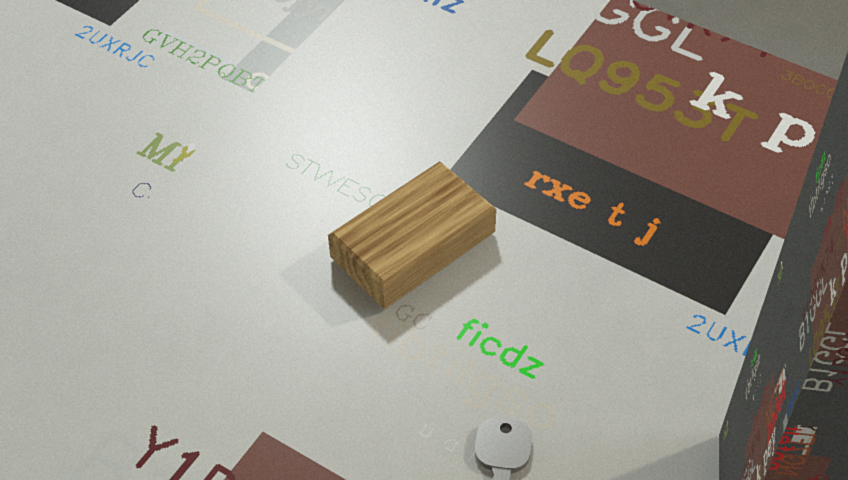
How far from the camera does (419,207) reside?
466 mm

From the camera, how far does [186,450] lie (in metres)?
0.42

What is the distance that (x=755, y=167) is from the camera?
0.50m

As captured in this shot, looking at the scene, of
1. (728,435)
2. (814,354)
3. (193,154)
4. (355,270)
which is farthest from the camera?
(193,154)

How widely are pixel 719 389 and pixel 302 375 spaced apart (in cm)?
14.2

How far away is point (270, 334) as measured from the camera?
0.45m

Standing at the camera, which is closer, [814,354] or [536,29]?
[814,354]

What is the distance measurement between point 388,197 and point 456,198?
25mm

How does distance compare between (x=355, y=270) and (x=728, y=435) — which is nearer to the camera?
(x=728, y=435)

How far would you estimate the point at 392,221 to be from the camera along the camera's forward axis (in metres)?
0.46

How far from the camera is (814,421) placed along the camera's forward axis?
0.31 m

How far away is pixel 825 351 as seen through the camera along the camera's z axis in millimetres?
288

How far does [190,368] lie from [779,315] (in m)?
0.20

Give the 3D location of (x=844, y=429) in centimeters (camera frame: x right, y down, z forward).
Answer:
(10.1, 4.6, 31.1)

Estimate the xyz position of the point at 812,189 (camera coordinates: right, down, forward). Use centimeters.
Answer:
(9.4, -1.2, 31.3)

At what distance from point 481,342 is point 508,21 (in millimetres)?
165

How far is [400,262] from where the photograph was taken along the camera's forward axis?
45.1 centimetres
